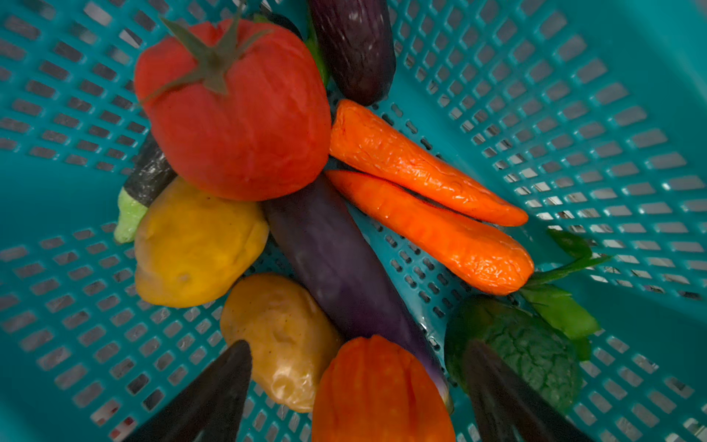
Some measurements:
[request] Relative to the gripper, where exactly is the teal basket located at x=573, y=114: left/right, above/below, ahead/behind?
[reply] Travel 9 cm to the right, 7 cm up and 5 cm forward.
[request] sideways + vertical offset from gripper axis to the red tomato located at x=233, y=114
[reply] Go 4 cm to the left and 8 cm up.
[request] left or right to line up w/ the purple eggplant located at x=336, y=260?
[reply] Left, that's it.
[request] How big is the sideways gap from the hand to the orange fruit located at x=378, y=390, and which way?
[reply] 1 cm to the right or so.
